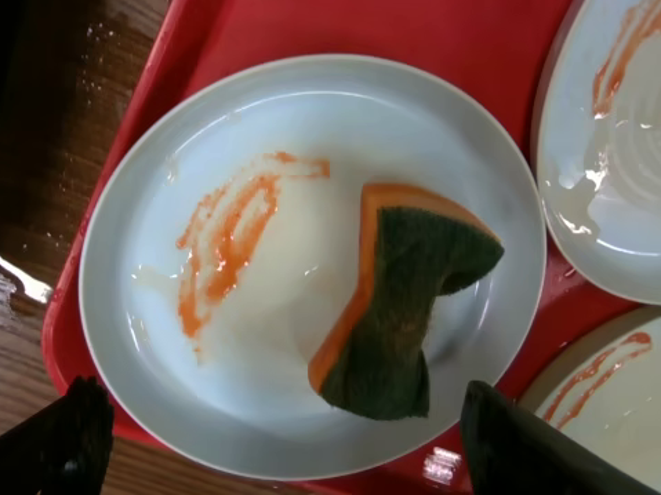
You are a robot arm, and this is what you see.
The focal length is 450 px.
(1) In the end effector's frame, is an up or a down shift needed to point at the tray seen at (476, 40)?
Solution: up
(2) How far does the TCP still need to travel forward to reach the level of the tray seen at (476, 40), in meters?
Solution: 0.113 m
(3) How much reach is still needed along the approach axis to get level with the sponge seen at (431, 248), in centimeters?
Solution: 7.1 cm
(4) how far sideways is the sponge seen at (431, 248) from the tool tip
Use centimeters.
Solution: right 5.2 cm
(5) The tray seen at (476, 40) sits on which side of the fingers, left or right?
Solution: right
